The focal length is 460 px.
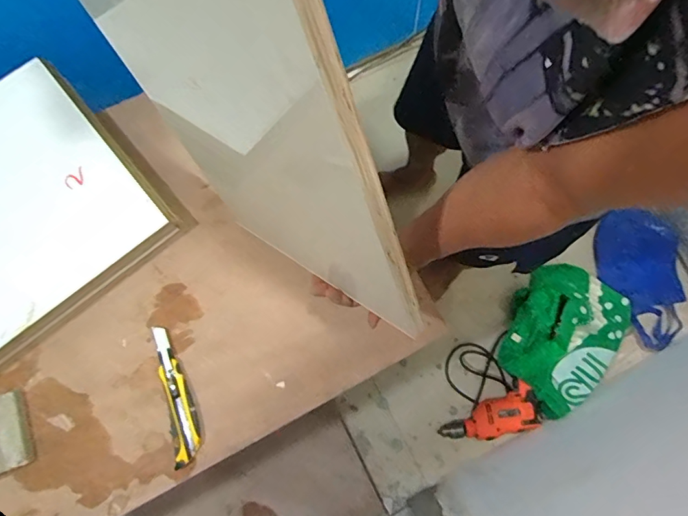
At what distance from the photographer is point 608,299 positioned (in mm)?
1111

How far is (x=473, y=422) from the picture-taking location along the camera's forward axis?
3.680 ft

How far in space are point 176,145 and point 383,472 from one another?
2.923 feet

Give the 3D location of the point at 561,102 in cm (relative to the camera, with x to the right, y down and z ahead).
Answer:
(12.4, -8.8, 25.7)

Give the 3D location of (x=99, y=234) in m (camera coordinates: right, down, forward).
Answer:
(-0.351, -0.034, 0.680)

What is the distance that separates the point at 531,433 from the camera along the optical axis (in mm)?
1106

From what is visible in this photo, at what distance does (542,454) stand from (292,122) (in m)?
0.83

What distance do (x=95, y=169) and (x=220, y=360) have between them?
0.35 metres

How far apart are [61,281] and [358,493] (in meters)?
0.84

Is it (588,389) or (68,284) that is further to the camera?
(588,389)

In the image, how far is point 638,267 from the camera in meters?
1.21

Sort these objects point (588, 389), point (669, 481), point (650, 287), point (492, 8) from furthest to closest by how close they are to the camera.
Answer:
point (650, 287) → point (588, 389) → point (669, 481) → point (492, 8)

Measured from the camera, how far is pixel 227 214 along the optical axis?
0.79m

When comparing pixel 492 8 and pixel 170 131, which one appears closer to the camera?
pixel 492 8

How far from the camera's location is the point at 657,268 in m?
1.21

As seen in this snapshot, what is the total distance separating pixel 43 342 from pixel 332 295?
0.47 meters

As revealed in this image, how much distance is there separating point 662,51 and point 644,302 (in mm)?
1238

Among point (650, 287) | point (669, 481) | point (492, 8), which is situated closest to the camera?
point (492, 8)

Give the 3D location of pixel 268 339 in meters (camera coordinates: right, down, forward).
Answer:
(-0.116, 0.126, 0.719)

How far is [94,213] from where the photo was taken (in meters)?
0.68

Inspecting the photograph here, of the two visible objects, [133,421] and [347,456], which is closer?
[133,421]

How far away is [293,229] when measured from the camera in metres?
0.79

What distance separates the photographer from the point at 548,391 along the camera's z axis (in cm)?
109.2
